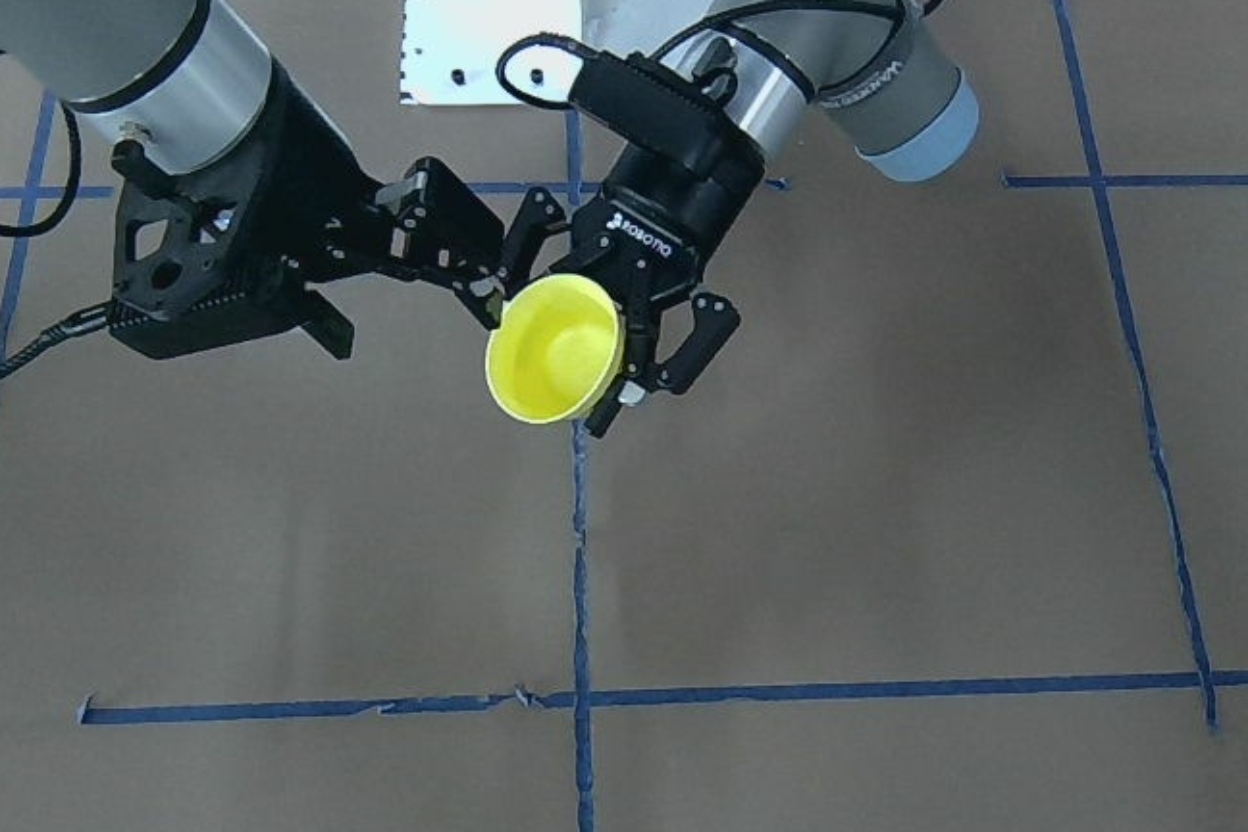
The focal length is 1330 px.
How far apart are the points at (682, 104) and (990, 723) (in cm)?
42.2
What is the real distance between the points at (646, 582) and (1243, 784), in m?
0.396
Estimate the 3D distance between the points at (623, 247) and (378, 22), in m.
0.451
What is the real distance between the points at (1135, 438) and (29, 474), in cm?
75.1
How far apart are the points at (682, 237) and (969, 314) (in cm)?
31.2
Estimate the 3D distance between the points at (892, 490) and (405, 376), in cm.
34.6
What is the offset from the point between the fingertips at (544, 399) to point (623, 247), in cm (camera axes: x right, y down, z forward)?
4.6, -8.3, -1.7
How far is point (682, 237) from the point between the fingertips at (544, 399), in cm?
12.0
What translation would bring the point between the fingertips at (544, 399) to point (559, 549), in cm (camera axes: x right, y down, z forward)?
-0.1, 8.7, 11.6
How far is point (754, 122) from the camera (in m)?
0.718
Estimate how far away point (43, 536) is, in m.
0.864
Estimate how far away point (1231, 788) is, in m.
0.829
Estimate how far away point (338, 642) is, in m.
0.843
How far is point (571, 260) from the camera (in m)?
0.745
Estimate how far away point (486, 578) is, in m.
0.869
